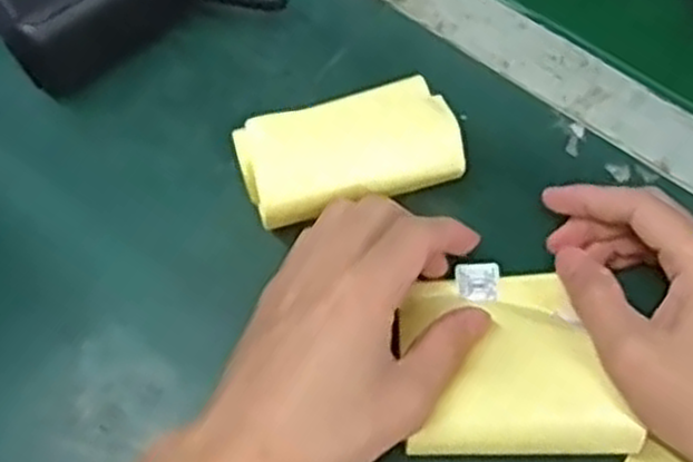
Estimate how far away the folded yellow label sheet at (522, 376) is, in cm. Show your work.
Edges: (410, 438), (646, 436)
Real size ≈ 10.1 cm
Size in pixels = √((646 − 410)² + (438 − 436)²) = 236 px
Focal length ≈ 880 px
Distance from the camera = focal length × real size ÷ size in pixels = 880 × 10.1 ÷ 236 = 37.7 cm
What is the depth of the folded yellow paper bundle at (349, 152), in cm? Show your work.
Edges: (243, 181), (460, 124)
Real size ≈ 10.8 cm
Size in pixels = √((460 − 243)² + (181 − 124)²) = 224 px
Distance from the camera = focal length × real size ÷ size in pixels = 880 × 10.8 ÷ 224 = 42.4 cm
